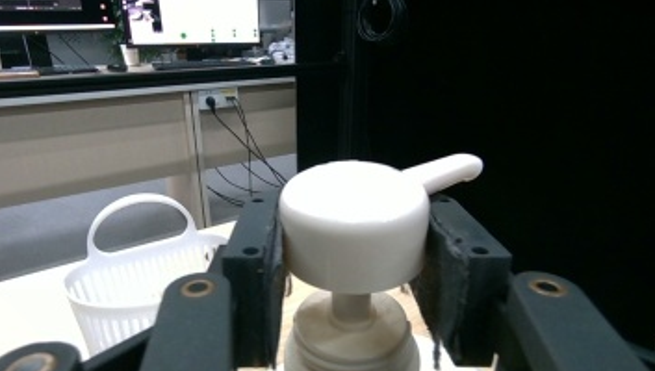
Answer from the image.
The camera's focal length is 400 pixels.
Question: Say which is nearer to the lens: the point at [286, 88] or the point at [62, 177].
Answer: the point at [62, 177]

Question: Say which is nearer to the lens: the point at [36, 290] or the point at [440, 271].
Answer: the point at [440, 271]

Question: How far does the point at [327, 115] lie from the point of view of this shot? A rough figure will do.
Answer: 1.5m

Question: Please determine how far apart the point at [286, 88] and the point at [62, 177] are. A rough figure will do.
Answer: 1.0m

